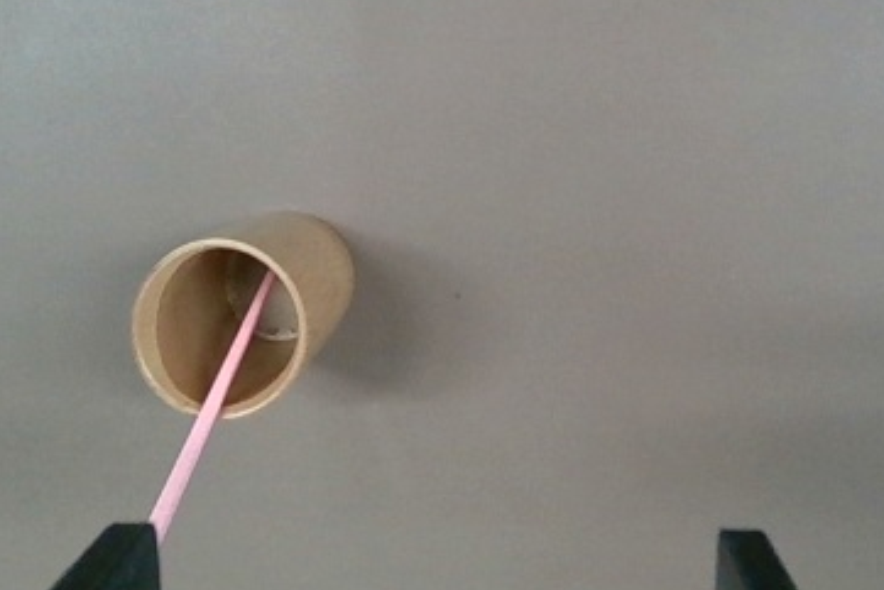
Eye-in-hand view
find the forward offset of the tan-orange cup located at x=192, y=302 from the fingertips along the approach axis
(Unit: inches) Roughly 12.1 inches.
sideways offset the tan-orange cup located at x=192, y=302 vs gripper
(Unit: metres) Left: 0.144 metres.
